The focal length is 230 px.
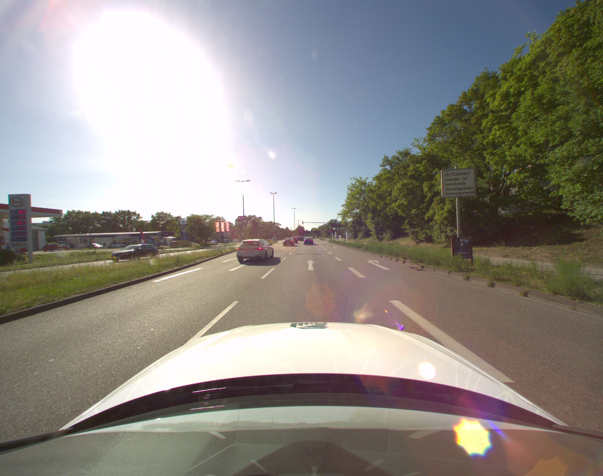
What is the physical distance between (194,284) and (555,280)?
9567mm

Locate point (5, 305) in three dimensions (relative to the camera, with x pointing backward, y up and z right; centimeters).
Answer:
(-452, -137, -602)

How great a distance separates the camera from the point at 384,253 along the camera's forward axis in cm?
1641

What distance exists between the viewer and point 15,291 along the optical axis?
4.83 m

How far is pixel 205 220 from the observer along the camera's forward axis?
57.6 metres

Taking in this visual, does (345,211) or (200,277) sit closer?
(200,277)

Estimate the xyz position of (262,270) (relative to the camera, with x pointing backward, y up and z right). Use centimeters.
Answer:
(-1034, -153, -199)

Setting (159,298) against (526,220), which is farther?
(526,220)

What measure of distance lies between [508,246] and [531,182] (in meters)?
4.14

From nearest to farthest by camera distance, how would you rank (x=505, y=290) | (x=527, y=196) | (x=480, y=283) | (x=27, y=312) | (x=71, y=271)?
(x=27, y=312) < (x=505, y=290) < (x=480, y=283) < (x=71, y=271) < (x=527, y=196)

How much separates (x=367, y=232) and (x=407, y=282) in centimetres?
4026

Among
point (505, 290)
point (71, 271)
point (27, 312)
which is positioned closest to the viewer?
point (27, 312)

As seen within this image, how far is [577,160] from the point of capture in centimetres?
762

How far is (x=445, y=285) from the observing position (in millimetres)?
6837

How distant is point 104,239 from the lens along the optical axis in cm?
5807

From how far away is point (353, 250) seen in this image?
23.8 meters

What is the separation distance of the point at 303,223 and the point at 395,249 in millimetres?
50037

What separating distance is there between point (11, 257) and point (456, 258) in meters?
33.3

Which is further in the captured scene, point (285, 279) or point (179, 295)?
point (285, 279)

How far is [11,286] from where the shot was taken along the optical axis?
237 inches

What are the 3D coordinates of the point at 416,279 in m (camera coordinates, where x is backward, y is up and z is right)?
(-7.81, -1.47, 3.84)

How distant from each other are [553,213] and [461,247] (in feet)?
16.8

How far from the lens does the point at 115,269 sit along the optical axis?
28.9ft
